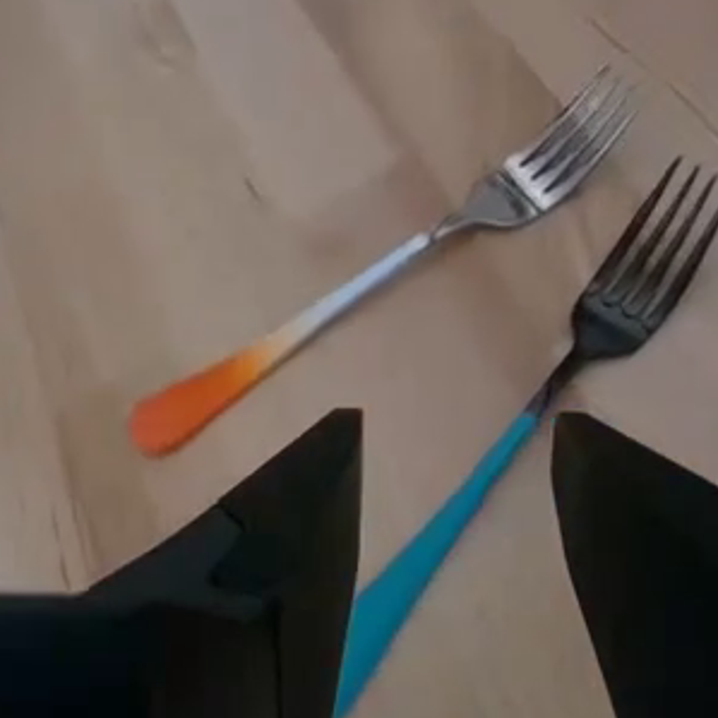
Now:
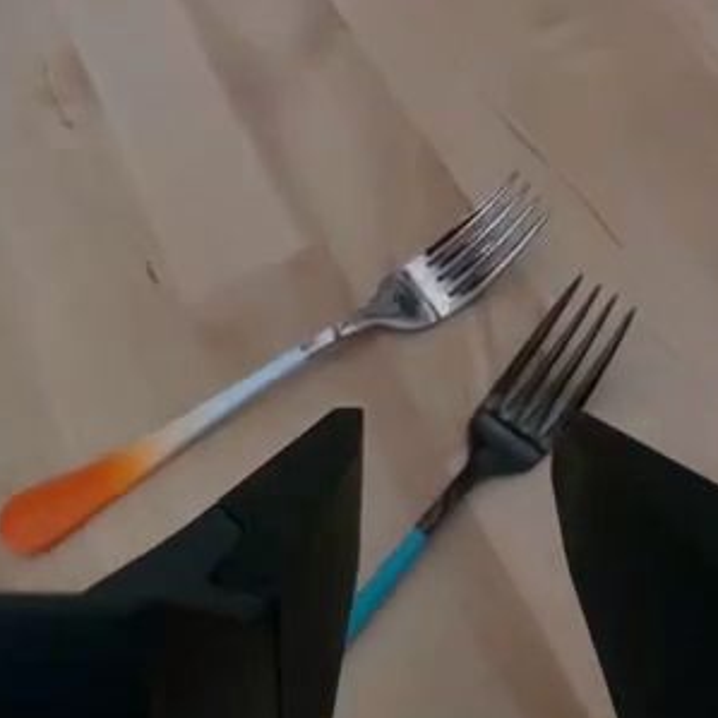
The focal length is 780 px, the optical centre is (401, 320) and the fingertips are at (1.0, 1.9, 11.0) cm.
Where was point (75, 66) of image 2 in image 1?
[167, 9]
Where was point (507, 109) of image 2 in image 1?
[592, 8]
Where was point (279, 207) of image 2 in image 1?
[370, 123]
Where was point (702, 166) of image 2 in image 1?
out of view
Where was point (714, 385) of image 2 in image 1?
out of view
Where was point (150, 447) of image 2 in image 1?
[262, 351]
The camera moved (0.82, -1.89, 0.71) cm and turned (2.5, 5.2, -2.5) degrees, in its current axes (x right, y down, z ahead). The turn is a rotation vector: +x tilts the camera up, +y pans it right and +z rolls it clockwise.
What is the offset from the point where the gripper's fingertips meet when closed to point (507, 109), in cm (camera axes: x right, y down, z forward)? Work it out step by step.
Match in image 1: (592, 8)
Lens distortion: small
With the camera's turn undone = (592, 8) rotated by (-2.5, -5.2, 2.5) degrees = (528, 59)
Disparity in y = 59 - 109 = -50 px
Pixels from centre = 59 - 320 = -261 px
Depth = (focal length * move down - pixels from centre * move ahead) / disparity = (780 * (-1.89) - (-261) * 0.71) / (-50) = (-1474.2 - (-185.31)) / (-50) = -1288.89 / (-50) = 25.8 cm
Right of the camera = (x - centre x) * depth / focal length = (507 - 401) * 25.8 / 780 = 3.5 cm
Down from the camera = (y - centre y) * depth / focal length = (109 - 320) * 25.8 / 780 = -7.0 cm
Offset = (right, down, depth) - fingertips = (3.5, -7.0, 25.8) - (1.0, 1.9, 11.0) = (2.5, -8.9, 14.8) cm
Between the fingers? no
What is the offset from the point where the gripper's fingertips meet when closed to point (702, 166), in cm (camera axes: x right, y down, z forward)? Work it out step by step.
Match in image 1: out of view, so can't triangulate
Depth ~ 23.4 cm
Right of the camera = (x - centre x) * depth / focal length = (702 - 401) * 23.4 / 780 = 9.0 cm
Down from the camera = (y - centre y) * depth / focal length = (166 - 320) * 23.4 / 780 = -4.6 cm
Offset = (right, down, depth) - fingertips = (9.0, -4.6, 23.4) - (1.0, 1.9, 11.0) = (8.0, -6.5, 12.4) cm
Between the fingers? no
